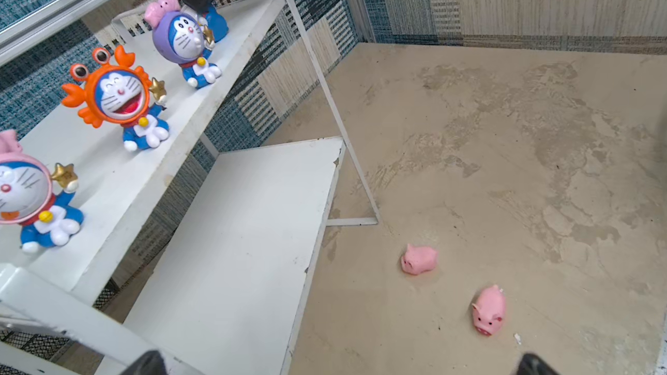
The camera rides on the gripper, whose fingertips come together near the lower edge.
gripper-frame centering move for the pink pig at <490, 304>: right: 6.4 in / down: 8.0 in
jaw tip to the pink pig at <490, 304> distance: 13.4 in
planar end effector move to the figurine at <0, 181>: left: 5.5 in / up: 0.8 in
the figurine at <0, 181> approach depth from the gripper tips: 2.6 in
